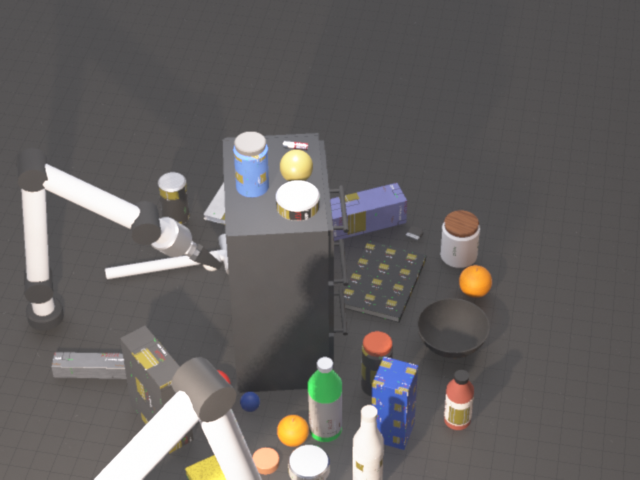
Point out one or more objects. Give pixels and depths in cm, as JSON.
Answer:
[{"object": "ball", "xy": [296, 166], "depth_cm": 282.8}, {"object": "jar", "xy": [373, 357], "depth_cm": 300.3}]

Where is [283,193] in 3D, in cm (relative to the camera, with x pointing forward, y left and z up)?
(280.4, 7.1, 9.1)

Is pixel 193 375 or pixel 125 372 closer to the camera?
pixel 193 375

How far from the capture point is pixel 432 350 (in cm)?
313.4

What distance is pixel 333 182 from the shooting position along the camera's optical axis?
3579mm

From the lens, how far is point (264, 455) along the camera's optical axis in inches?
116.78

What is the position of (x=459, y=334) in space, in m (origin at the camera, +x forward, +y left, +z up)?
(3.216, -0.312, -0.211)

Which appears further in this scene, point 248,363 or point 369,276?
point 369,276

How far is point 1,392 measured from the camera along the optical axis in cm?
311.5

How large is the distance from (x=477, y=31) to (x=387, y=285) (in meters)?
1.023

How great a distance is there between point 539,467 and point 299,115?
1234mm

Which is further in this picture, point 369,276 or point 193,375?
point 369,276

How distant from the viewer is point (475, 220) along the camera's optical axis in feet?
10.881

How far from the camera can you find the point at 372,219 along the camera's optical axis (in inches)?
134.89

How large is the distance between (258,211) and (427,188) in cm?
83.9

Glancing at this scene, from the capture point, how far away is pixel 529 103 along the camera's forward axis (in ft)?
12.429

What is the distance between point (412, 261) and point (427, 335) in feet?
0.753

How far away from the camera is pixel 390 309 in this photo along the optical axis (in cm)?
325.4
